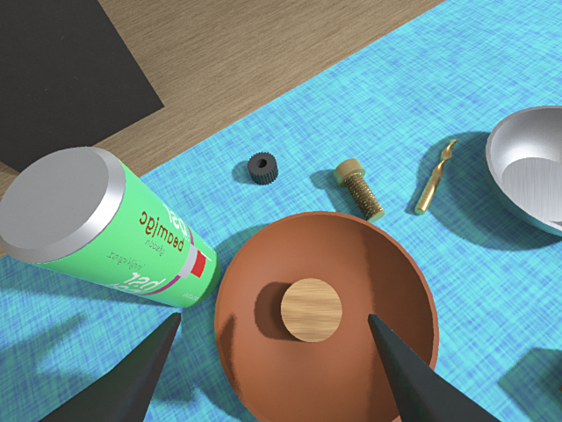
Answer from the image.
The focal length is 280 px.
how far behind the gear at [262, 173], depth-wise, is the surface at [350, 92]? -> 53 millimeters
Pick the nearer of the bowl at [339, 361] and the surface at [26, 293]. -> the bowl at [339, 361]
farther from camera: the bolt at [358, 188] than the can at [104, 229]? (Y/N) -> Y
